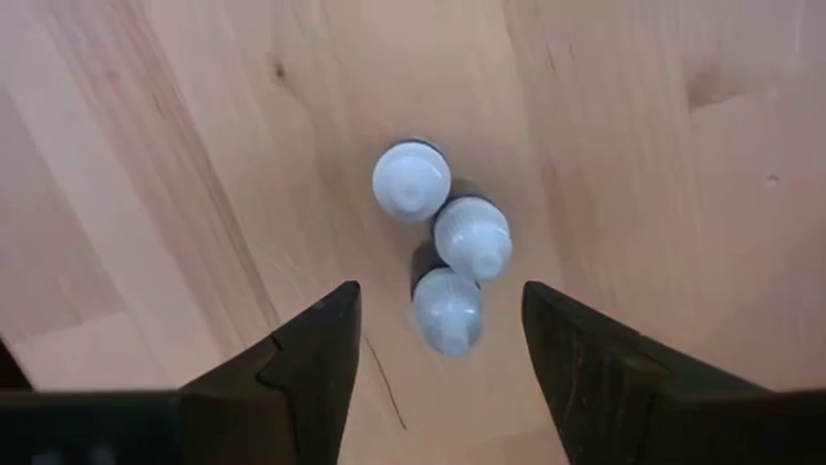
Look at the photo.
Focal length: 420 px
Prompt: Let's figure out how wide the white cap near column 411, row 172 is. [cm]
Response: 1.7 cm.

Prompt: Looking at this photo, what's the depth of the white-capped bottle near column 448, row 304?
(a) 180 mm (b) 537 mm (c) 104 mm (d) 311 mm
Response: c

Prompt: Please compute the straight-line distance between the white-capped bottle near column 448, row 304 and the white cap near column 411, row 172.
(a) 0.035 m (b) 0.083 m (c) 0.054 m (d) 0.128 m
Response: a

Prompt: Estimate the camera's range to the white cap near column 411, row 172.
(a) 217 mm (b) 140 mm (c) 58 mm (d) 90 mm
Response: d

